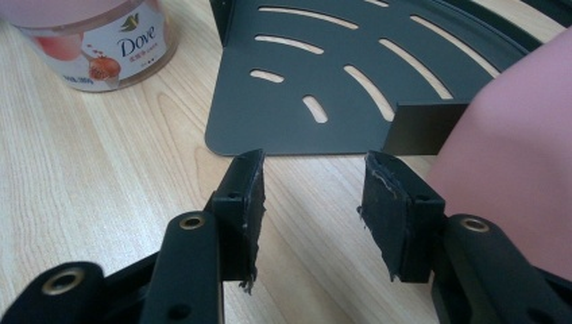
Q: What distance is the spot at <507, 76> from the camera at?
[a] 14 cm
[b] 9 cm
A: [b]
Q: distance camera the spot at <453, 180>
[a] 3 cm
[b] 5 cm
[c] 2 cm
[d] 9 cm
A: [d]
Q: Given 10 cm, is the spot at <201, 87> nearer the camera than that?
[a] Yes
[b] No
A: [b]
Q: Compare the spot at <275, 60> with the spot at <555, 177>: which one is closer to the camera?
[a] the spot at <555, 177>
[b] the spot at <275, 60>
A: [a]
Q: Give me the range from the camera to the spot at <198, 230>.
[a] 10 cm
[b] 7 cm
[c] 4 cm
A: [b]
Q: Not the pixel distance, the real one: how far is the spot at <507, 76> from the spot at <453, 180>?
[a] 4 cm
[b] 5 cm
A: [a]
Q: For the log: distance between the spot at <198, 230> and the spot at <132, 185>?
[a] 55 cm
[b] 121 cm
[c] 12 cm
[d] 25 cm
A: [c]
